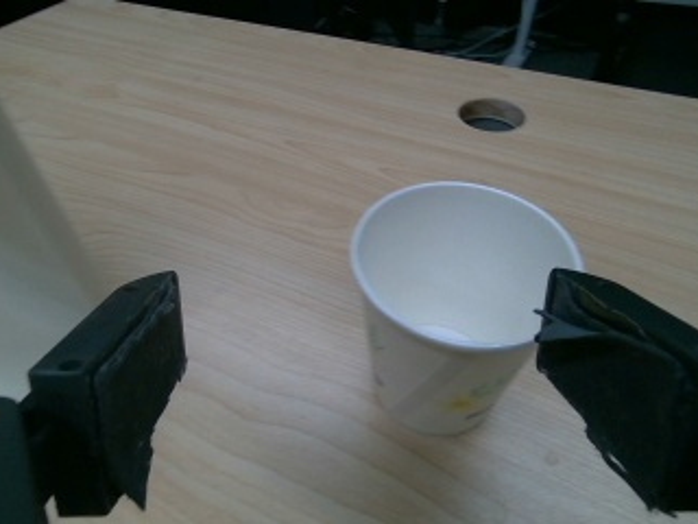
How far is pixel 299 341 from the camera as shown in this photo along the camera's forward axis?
223 millimetres

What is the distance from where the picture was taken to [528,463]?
186 mm

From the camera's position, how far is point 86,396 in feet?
0.198

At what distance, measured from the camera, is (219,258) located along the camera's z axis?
25.9 cm

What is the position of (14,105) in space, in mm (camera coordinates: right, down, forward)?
(-285, -133, 383)

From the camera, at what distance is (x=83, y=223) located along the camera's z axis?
280mm

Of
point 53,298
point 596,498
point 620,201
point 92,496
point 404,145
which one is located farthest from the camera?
point 404,145

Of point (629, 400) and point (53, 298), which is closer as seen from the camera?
point (629, 400)

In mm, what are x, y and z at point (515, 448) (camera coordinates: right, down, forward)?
(65, 73, 190)

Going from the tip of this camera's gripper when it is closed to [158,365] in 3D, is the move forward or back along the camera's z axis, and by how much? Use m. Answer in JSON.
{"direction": "back", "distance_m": 0.031}

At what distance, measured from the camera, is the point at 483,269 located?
0.187 metres

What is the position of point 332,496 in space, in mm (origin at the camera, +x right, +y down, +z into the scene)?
(-6, 88, 177)

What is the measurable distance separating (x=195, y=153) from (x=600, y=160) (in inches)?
10.79

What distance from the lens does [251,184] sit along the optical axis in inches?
11.98

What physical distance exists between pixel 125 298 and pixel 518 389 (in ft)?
0.574

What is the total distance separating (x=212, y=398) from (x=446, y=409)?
0.099 meters

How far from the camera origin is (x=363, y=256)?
164mm

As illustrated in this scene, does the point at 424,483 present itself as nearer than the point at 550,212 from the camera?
Yes

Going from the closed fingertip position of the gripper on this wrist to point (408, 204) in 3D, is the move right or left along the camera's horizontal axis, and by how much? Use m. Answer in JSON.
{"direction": "right", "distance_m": 0.020}

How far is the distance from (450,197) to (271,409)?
0.113 m

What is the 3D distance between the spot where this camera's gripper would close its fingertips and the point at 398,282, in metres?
0.084

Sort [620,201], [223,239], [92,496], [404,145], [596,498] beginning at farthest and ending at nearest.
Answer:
[404,145]
[620,201]
[223,239]
[596,498]
[92,496]

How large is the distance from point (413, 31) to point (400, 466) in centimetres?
169.4

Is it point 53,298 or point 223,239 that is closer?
point 53,298

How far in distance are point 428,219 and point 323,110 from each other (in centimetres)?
21.8

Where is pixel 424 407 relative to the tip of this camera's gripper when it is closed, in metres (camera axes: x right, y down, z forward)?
(0.025, 0.046, 0.060)

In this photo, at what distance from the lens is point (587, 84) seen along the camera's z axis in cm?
39.0
